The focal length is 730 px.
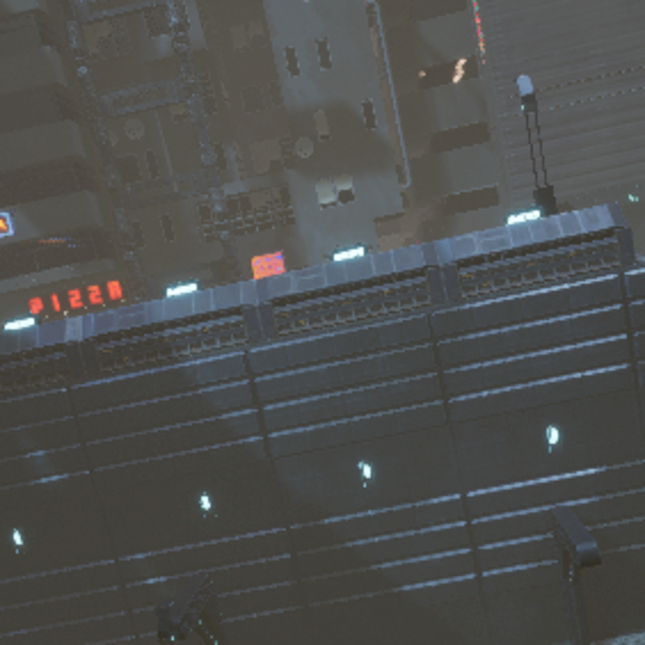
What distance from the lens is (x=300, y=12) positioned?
1394 inches

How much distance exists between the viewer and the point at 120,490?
24.4 m

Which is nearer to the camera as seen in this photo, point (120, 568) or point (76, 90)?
point (120, 568)

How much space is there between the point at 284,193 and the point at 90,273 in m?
9.93

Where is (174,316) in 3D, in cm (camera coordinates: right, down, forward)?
(-474, -3, 2431)

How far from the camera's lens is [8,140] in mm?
33826

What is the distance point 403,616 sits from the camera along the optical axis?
2377cm

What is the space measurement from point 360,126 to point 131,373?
17484 mm

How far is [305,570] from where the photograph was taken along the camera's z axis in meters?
23.8

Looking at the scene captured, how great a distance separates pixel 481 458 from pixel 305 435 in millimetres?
5799

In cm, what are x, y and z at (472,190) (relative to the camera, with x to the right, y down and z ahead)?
(750, -628, 3702)

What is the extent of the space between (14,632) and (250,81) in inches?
1127

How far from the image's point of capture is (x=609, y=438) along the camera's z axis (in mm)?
22896

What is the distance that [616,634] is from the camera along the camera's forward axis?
2318 cm

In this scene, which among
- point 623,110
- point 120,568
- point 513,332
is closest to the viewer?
point 513,332

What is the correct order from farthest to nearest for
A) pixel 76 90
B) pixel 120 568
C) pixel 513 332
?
pixel 76 90 > pixel 120 568 > pixel 513 332

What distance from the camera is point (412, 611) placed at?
23.7 metres

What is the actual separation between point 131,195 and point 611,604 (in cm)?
2625

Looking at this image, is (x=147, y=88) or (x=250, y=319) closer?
(x=250, y=319)

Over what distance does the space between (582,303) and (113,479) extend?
16.2 m

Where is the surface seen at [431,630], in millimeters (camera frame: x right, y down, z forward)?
(3730, 10574, 23719)

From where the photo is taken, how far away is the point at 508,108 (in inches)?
1312
